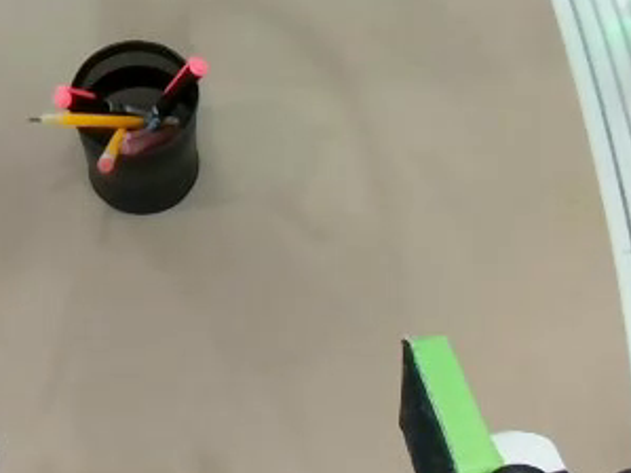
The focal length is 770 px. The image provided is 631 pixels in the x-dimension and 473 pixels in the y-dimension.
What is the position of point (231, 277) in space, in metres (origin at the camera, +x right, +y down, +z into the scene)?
(-0.058, 0.029, 0.534)

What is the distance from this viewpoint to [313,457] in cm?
50.0

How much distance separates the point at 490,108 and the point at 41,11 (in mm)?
380

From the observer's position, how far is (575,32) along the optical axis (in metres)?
0.820

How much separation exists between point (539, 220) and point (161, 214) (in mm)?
287

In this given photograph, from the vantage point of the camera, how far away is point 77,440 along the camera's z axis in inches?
18.93

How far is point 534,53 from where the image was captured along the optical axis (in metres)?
0.637

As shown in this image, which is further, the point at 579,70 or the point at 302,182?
the point at 579,70

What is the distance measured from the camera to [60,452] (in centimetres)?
47.6

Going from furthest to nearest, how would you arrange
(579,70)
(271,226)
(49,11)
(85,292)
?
1. (579,70)
2. (49,11)
3. (271,226)
4. (85,292)

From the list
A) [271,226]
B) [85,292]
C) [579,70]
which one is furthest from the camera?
[579,70]

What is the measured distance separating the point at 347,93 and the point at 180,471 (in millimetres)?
310

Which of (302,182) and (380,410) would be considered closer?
(380,410)

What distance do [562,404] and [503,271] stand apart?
0.108 metres

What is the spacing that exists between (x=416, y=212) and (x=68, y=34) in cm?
31.1

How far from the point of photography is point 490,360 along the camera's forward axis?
53.9 centimetres

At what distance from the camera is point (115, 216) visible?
1.763 ft

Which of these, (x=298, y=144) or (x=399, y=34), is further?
(x=399, y=34)

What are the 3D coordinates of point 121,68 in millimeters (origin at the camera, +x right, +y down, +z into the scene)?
(-125, -109, 479)

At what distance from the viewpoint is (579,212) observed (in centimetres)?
58.9

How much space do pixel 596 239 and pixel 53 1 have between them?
0.483 metres

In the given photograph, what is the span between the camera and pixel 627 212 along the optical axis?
2.462ft

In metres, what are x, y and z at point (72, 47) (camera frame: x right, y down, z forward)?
(-0.193, -0.151, 0.580)
